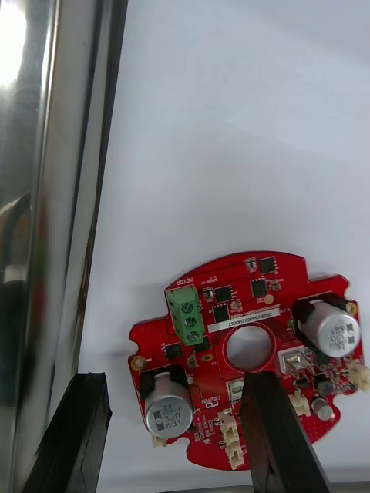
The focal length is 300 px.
Measured along its longest side, the green terminal block at (184, 306) is about 2.0 centimetres.
The estimated width of the silver cylinder at (169, 410) is 1.5 centimetres.
Measured from the camera, the silver cylinder at (169, 410) is 9.8 centimetres away.
